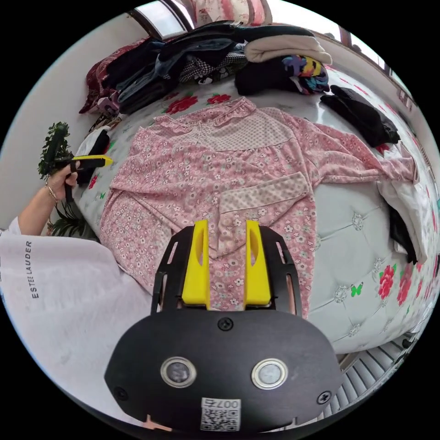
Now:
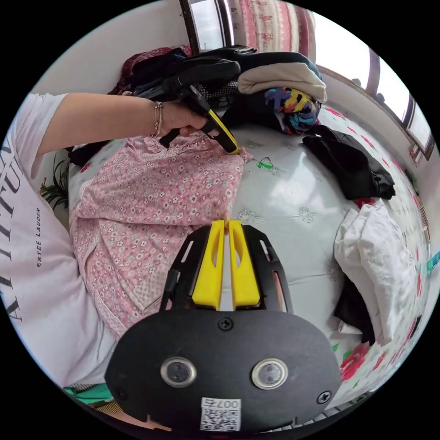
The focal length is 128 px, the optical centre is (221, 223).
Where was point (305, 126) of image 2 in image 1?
[322, 87]
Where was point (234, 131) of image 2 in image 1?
[258, 97]
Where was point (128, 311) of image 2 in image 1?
hidden
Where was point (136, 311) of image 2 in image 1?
hidden
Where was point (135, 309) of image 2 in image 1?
hidden
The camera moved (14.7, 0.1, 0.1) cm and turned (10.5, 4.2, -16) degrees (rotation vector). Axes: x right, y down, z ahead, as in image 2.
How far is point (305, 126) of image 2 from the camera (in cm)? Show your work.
In image 1: (322, 87)
Lens distortion: too large to triangulate
Estimated depth ~ 25.4 cm
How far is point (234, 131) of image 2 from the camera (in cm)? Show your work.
In image 1: (258, 97)
Lens distortion: too large to triangulate
Estimated depth ~ 34.6 cm
